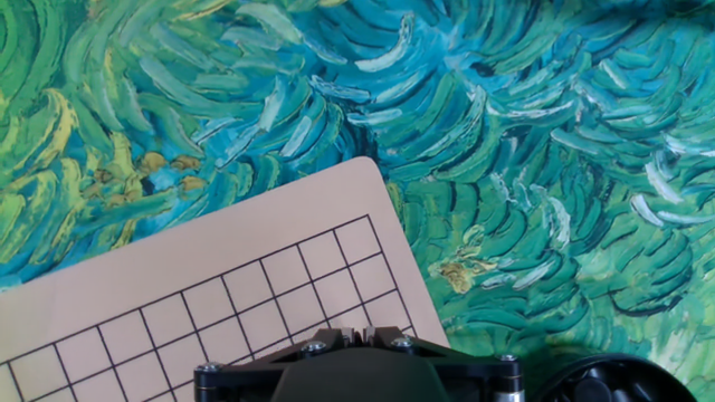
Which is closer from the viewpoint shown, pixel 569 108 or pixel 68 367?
pixel 68 367

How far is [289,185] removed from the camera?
0.962 ft

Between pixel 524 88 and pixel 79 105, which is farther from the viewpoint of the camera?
pixel 524 88

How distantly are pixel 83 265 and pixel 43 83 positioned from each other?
0.332 ft

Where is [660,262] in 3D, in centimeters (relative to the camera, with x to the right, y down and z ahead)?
(19.6, 3.6, 33.2)

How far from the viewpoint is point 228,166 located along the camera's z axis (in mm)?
288

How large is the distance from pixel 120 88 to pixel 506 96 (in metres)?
0.230

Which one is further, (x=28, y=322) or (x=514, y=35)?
(x=514, y=35)

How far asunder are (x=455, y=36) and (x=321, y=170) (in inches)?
4.79

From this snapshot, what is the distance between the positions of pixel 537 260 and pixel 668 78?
0.523 feet

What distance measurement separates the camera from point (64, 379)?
26.4 centimetres

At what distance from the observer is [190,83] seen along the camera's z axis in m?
0.288

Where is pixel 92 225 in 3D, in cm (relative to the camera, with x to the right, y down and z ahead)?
(-14.5, 0.9, 27.2)

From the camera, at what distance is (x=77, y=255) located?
270 millimetres

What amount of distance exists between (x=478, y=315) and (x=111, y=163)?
22.9 centimetres

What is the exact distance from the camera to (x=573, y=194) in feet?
1.067

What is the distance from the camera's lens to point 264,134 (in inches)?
11.55

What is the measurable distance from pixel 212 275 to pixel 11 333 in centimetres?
10.4

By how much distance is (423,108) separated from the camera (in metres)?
0.312

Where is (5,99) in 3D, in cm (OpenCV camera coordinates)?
(-19.0, -5.8, 26.8)

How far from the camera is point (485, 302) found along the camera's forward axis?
30.9 cm
